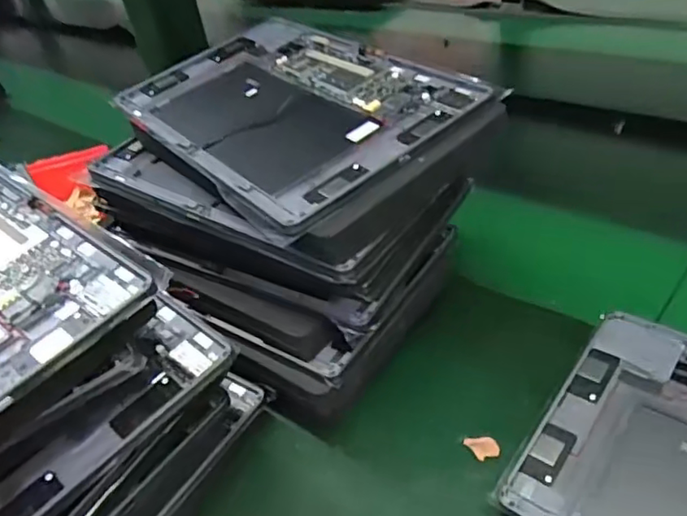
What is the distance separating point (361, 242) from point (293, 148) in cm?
8.8

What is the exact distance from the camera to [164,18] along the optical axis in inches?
20.47

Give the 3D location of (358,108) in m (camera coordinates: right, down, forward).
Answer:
(0.010, -0.099, 0.397)

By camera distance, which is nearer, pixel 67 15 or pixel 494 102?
pixel 494 102

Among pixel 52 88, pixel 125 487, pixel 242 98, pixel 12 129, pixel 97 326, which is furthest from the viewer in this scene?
pixel 52 88

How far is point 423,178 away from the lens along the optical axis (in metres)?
0.344

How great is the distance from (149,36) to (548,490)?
469 millimetres

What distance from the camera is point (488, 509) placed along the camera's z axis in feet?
1.136

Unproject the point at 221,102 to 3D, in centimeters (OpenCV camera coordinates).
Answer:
(-9.1, -11.6, 44.4)

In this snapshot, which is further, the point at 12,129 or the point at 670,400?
the point at 12,129

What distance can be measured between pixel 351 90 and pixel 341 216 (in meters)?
0.133

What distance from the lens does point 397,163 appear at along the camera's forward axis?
13.48 inches

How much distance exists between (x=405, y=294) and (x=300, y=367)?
8.6cm

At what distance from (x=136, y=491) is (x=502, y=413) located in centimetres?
22.9

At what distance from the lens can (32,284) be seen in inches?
12.08

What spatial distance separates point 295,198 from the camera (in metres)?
0.336

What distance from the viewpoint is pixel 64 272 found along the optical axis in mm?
311

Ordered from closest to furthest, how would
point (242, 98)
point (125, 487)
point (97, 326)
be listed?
point (97, 326) → point (125, 487) → point (242, 98)

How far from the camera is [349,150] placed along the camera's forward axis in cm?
36.6

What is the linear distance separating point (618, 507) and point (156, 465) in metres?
0.255

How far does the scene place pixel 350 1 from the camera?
1.166 m

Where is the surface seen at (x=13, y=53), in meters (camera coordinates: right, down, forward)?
(-1.202, -0.745, 2.174)
